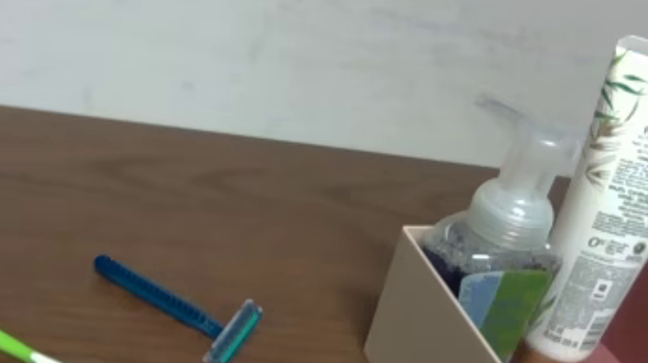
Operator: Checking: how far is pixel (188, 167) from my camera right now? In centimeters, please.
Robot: Estimated at 54.6 centimeters.
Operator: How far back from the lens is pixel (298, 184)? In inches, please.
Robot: It's roughly 22.0 inches from the lens.
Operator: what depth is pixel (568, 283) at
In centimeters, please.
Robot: Pixel (568, 283) sits about 33.7 centimeters away.
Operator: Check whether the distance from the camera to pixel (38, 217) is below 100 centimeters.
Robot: Yep.
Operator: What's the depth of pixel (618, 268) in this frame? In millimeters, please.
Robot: It's 324 millimeters away.
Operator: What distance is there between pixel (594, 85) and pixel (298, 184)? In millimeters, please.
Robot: Around 350 millimeters.
